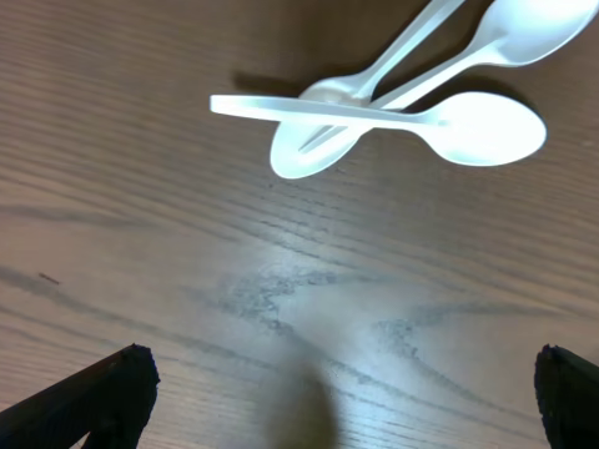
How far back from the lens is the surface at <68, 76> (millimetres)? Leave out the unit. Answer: 234
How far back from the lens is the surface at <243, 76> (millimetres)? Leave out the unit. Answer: 222
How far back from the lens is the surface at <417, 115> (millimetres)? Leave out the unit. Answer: 204
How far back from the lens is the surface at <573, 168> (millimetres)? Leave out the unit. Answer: 209
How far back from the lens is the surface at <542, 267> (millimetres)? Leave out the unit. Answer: 224
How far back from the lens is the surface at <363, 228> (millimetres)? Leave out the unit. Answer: 232
